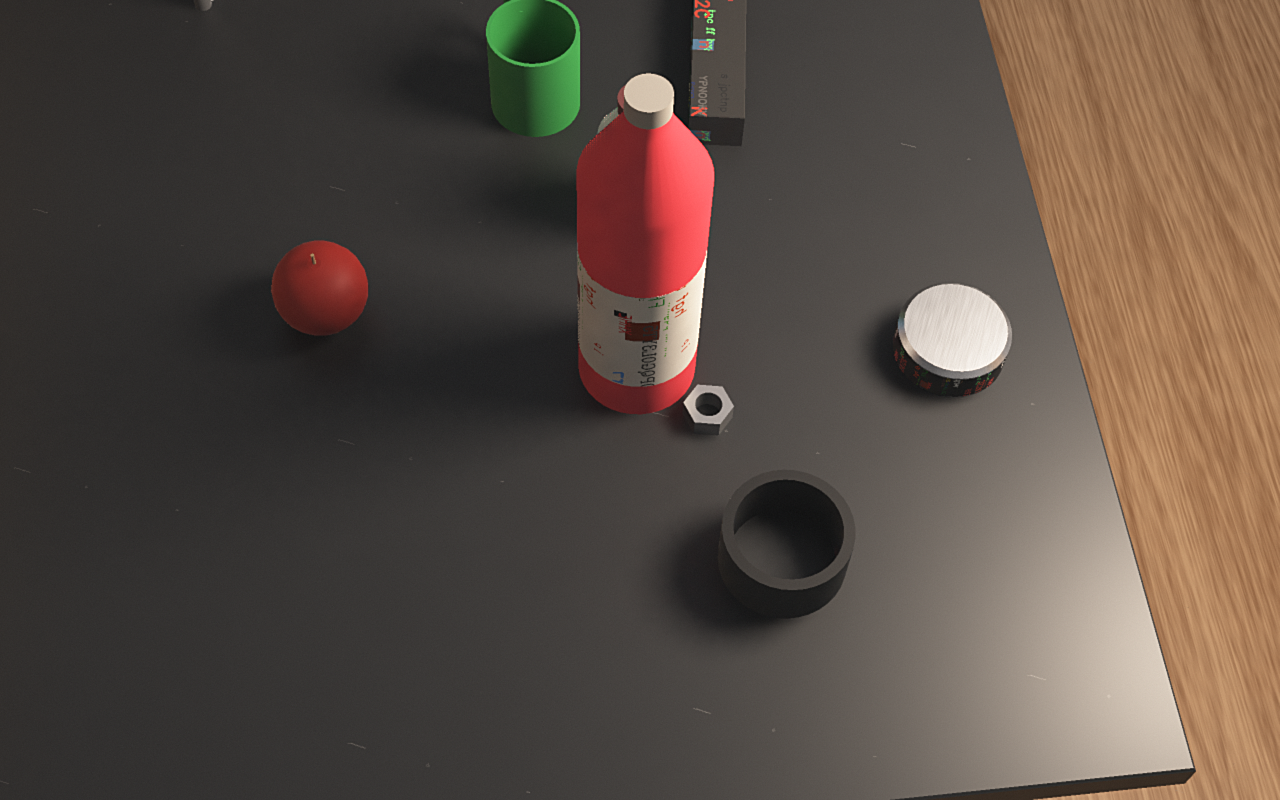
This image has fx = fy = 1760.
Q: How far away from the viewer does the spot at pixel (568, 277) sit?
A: 1.36 metres.
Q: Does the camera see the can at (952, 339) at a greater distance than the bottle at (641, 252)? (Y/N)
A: Y.
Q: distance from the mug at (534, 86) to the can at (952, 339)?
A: 0.38 metres.
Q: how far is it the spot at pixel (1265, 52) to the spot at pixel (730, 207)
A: 1.44 metres.
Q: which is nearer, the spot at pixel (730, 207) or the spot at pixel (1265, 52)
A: The spot at pixel (730, 207).
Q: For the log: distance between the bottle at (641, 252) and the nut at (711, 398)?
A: 0.21 metres.
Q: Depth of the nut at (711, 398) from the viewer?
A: 1.30 metres.
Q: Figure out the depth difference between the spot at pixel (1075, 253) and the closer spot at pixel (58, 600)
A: 1.13 metres.
